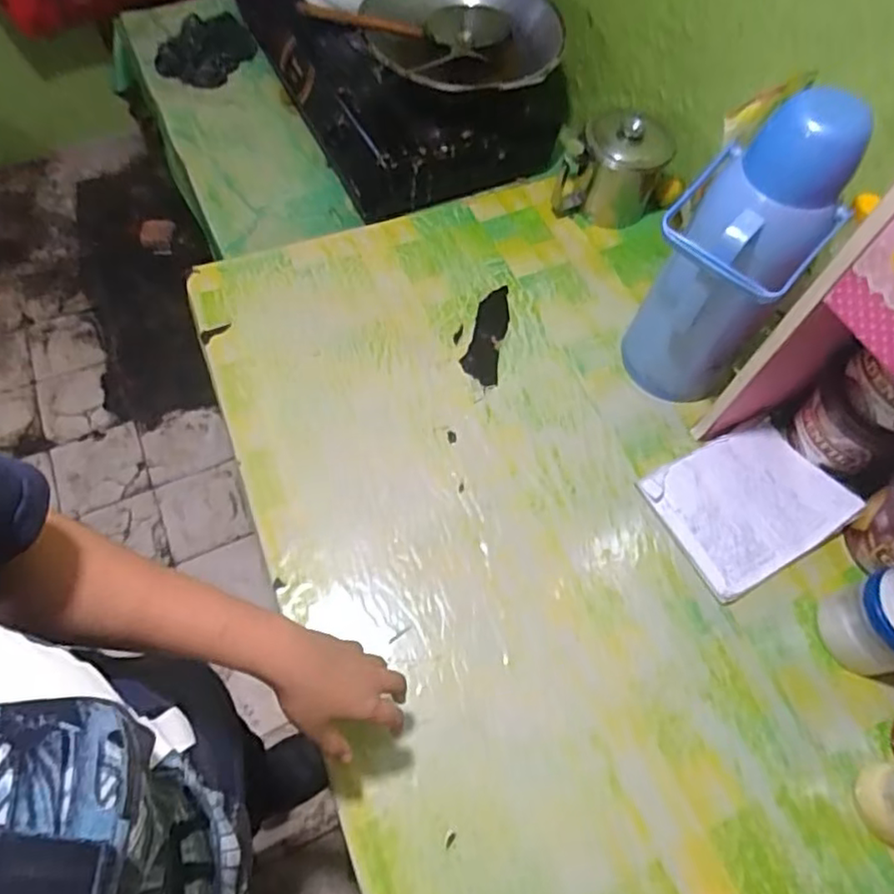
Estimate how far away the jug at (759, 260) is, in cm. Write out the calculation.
Edge pixels: (858, 96), (632, 379)
Real span ≈ 38.9 cm
Span in the image = √((858 − 632)² + (379 − 96)²) = 362 px
Focal length ≈ 640 px
Distance from the camera = focal length × real span ÷ span in the image = 640 × 38.9 ÷ 362 = 68.8 cm
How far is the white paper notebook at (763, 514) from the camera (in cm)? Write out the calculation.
Edge pixels: (708, 590), (855, 492)
Real span ≈ 20.8 cm
Span in the image = √((855 − 708)² + (590 − 492)²) = 177 px
Distance from the camera = focal length × real span ÷ span in the image = 640 × 20.8 ÷ 177 = 75.2 cm
